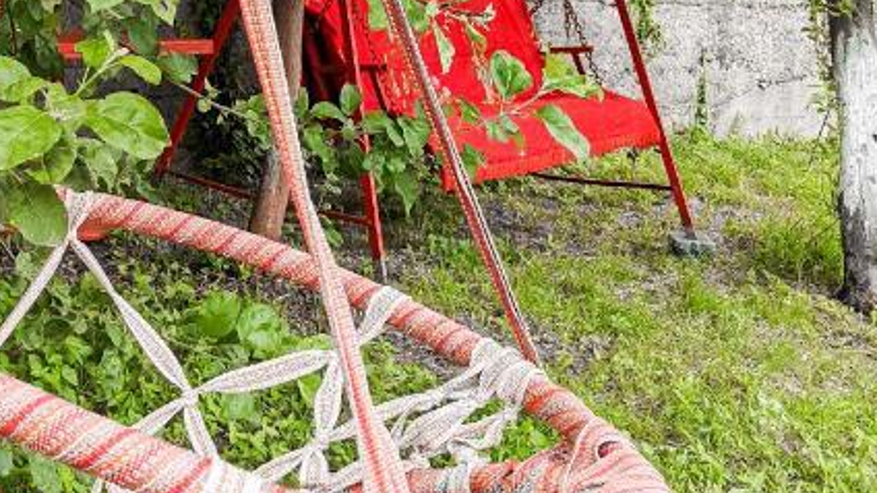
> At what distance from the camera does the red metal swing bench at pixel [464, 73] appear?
4.813 metres.
